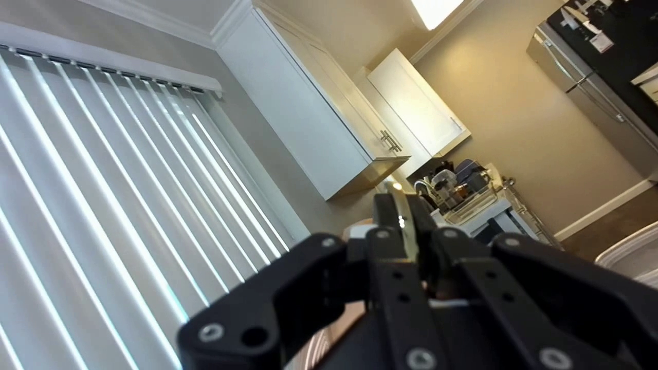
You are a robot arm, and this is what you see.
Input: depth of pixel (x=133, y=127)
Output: About 1.168 meters.
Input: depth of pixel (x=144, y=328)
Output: About 0.769 meters.
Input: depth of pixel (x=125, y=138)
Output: About 1.094 meters.
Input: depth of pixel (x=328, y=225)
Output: About 1.734 meters.
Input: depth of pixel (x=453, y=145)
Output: About 4.019 meters.
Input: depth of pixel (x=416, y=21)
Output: About 3.693 meters.
